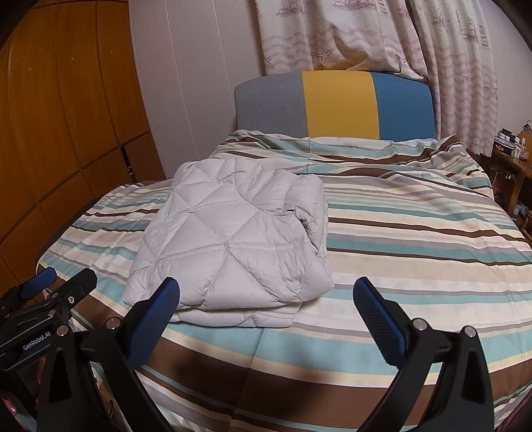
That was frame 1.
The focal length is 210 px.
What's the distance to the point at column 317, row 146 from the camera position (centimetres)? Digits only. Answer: 95.2
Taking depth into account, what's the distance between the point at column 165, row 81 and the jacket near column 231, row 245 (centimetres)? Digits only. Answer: 170.0
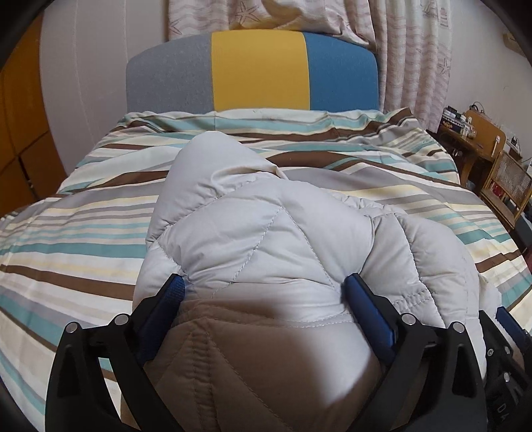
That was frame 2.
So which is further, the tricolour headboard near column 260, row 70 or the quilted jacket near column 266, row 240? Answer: tricolour headboard
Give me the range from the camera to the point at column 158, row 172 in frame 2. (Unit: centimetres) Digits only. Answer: 33.4
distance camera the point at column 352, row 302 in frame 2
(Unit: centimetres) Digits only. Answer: 8.9
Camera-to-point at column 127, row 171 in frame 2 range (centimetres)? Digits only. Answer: 35.1
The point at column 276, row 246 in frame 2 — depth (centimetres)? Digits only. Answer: 9.4
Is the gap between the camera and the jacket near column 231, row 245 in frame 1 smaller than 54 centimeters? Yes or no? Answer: yes
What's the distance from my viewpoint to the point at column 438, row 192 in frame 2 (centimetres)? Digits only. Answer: 27.0
